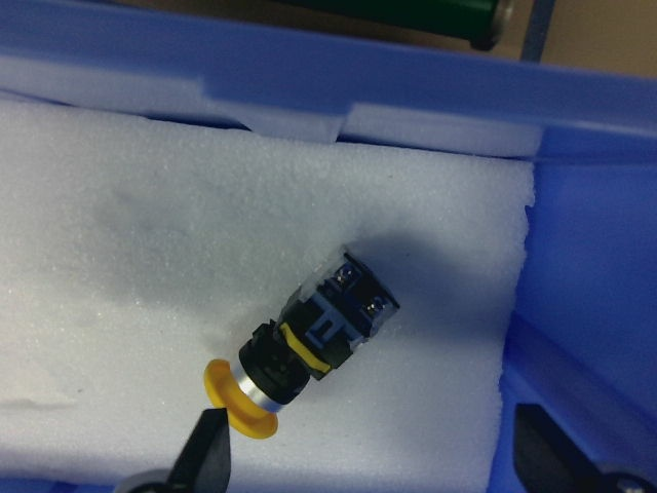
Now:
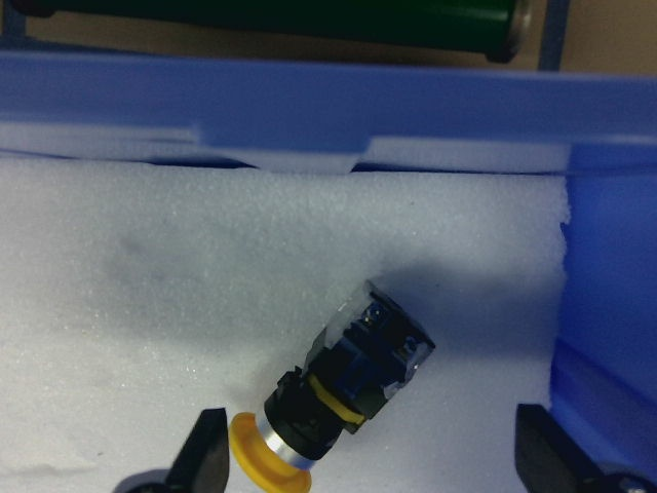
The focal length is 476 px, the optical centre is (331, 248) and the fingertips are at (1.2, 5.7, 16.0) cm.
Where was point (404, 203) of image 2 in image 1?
[384, 176]
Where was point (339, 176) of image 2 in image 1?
[324, 144]
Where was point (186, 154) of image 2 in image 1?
[182, 109]
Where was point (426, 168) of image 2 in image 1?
[406, 144]
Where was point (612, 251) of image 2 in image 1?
[568, 234]
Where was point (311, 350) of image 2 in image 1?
[286, 305]
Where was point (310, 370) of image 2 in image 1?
[284, 321]
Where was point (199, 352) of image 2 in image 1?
[181, 301]
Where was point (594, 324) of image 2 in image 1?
[548, 300]
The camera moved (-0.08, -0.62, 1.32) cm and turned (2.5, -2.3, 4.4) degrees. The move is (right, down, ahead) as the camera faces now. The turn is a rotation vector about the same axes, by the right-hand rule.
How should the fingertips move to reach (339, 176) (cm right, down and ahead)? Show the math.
In image 1: (324, 144)
Lens distortion: small
With the camera's turn undone = (324, 144) rotated by (-2.5, 2.3, -4.4) degrees = (336, 166)
Shift in y = 166 − 176 = -10 px
Pixels from centre = 166 − 248 = -82 px
Depth = (focal length × move down − pixels from centre × move ahead) / shift = (476 × (-0.62) − (-82) × 1.32) / (-10) = (-295.12 − (-108.24)) / (-10) = -186.88 / (-10) = 18.7 cm
Right of the camera = (x − centre x) × depth / focal length = (339 − 331) × 18.7 / 476 = 0.3 cm
Down from the camera = (y − centre y) × depth / focal length = (176 − 248) × 18.7 / 476 = -2.8 cm
Offset = (right, down, depth) − fingertips = (0.3, -2.8, 18.7) − (1.2, 5.7, 16.0) = (-0.9, -8.5, 2.7) cm
If I closed now, would that point be between the fingertips? no
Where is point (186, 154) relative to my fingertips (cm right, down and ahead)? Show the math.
In image 1: (182, 109)
Lens distortion: small
With the camera's turn undone = (182, 109) rotated by (-2.5, 2.3, -4.4) degrees = (195, 144)
Shift in y = 144 − 154 = -10 px
Pixels from centre = 144 − 248 = -104 px
Depth = (focal length × move down − pixels from centre × move ahead) / shift = (476 × (-0.62) − (-104) × 1.32) / (-10) = (-295.12 − (-137.28)) / (-10) = -157.84 / (-10) = 15.8 cm
Right of the camera = (x − centre x) × depth / focal length = (186 − 331) × 15.8 / 476 = -4.8 cm
Down from the camera = (y − centre y) × depth / focal length = (154 − 248) × 15.8 / 476 = -3.1 cm
Offset = (right, down, depth) − fingertips = (-4.8, -3.1, 15.8) − (1.2, 5.7, 16.0) = (-6.0, -8.8, -0.2) cm
If I closed now, would that point be between the fingertips? no
